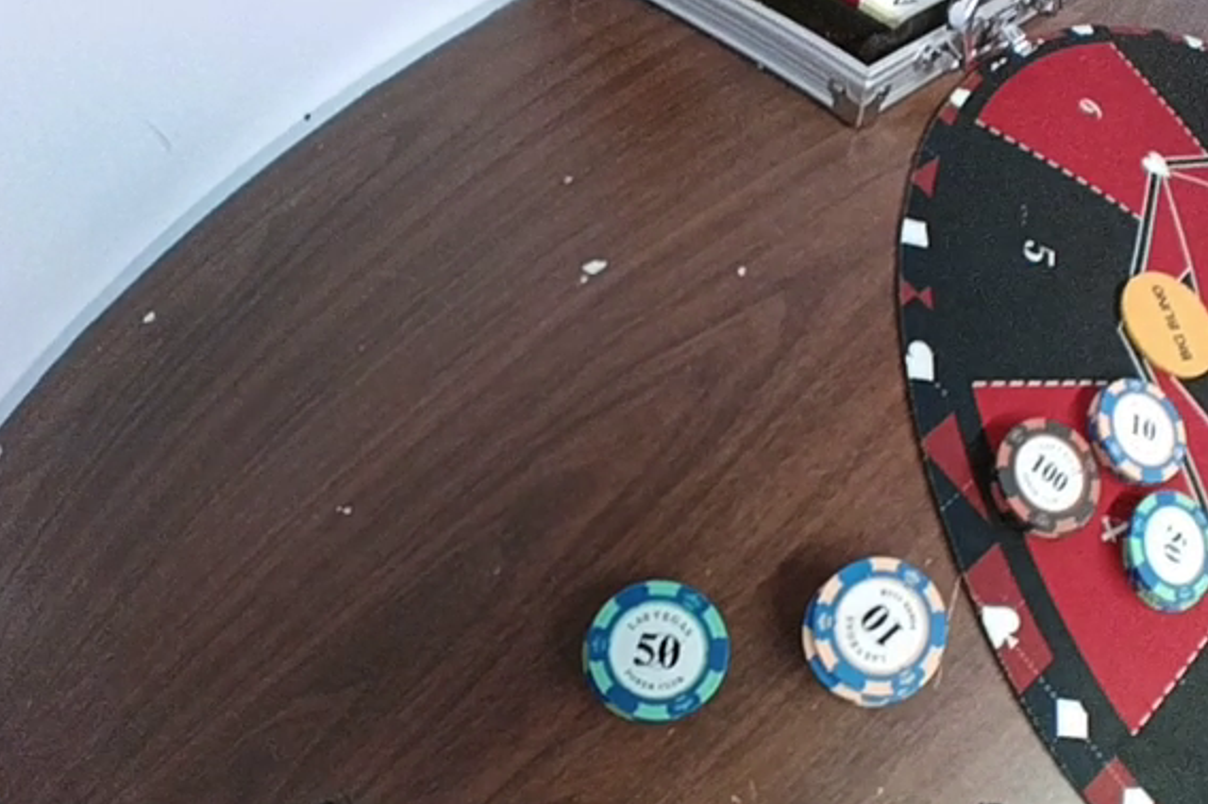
depth reading for the teal-edged chip at pixel [656, 651]: 201 millimetres
the teal-edged chip at pixel [656, 651] aperture needed: 41 millimetres
